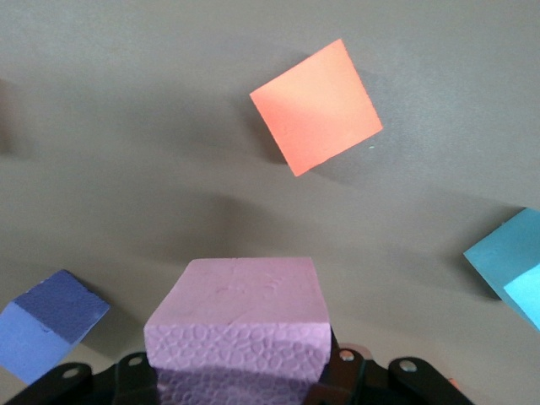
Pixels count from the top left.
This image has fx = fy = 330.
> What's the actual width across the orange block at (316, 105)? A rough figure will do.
I'd say 0.06 m.
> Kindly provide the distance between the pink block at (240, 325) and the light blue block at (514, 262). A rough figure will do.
I get 0.21 m.
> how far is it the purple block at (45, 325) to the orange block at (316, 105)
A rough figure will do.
It's about 0.26 m.
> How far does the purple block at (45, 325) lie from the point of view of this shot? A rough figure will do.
Roughly 0.26 m from the viewpoint.
